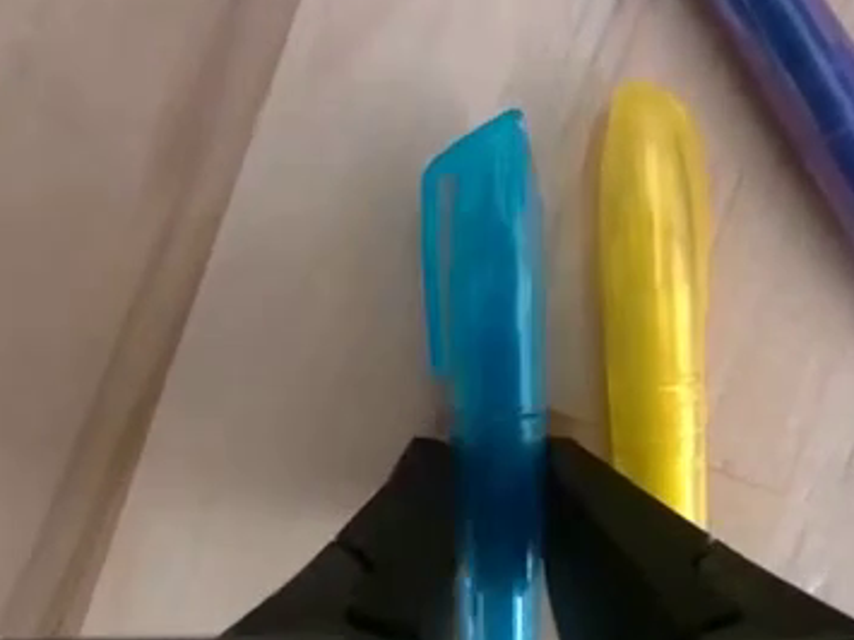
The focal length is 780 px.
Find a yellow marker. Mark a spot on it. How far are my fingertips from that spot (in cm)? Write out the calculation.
Where the fingertips would meet: pixel (501, 471), depth: about 10.9 cm
Yellow marker: pixel (653, 184), depth: about 8.5 cm
Forward = object depth - fingertip depth = 8.5 - 10.9 = -2.4 cm
Right of the fingertips: about 1.4 cm
Down from the fingertips: about -3.5 cm
Straight-line distance = sqrt(forward^2 + right^2 + down^2) = sqrt((-2.4)^2 + 1.4^2 + (-3.5)^2) = 4.5 cm
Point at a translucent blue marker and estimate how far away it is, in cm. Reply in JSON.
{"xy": [482, 261], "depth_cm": 8.5}
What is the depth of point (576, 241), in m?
0.09
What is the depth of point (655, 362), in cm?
8.8
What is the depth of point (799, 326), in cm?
9.2
